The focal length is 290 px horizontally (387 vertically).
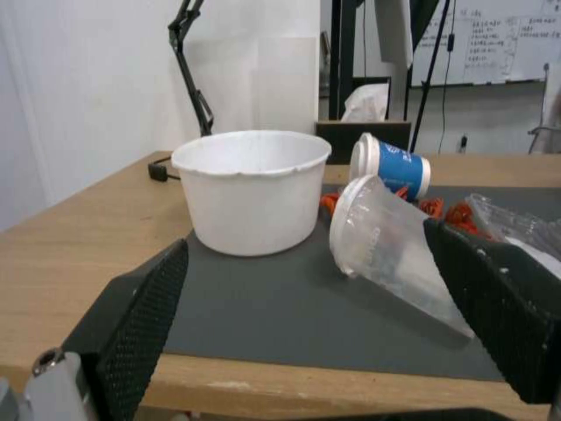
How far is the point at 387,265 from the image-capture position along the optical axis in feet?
0.87

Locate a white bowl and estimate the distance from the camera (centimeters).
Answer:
[252, 187], 32.3 centimeters

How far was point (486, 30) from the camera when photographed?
2.20 metres

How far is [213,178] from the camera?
12.76 inches

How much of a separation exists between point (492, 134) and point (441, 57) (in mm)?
800

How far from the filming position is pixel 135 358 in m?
0.08

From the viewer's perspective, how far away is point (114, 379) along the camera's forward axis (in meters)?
0.07

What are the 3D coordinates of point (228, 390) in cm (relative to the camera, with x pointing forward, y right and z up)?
(21.7, -3.9, -10.1)

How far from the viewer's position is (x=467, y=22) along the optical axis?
7.222 ft

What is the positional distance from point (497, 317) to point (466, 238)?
0.071 feet

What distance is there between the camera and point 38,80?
859mm

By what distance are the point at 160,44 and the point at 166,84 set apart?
80mm

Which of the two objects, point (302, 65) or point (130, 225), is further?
point (302, 65)

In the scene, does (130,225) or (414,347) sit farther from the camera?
(130,225)

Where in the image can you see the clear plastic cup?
[385, 245]

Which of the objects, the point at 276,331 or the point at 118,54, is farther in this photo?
the point at 118,54

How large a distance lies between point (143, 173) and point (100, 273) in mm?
381

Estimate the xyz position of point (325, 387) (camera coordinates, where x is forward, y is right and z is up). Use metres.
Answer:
(0.214, 0.034, -0.098)

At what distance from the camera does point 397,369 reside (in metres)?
0.22

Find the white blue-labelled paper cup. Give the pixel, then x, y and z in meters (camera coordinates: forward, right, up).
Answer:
[390, 166], at (0.468, 0.182, 0.057)
